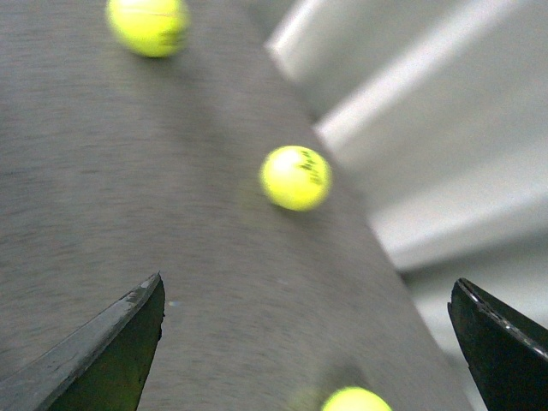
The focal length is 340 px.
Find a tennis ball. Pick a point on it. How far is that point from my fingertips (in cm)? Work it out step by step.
Where the fingertips would meet: at (301, 286), depth ~ 10.0 cm
Tennis ball: at (295, 175), depth ~ 33.9 cm
Ahead = object depth - fingertip depth = 33.9 - 10.0 = 23.9 cm
Right of the fingertips ~ 1.3 cm
Down from the fingertips ~ -5.7 cm
Distance = sqrt(ahead**2 + right**2 + down**2) = sqrt(23.9**2 + 1.3**2 + (-5.7)**2) = 24.6 cm
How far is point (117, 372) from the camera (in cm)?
7.6
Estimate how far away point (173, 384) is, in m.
0.262
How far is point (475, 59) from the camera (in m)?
0.317
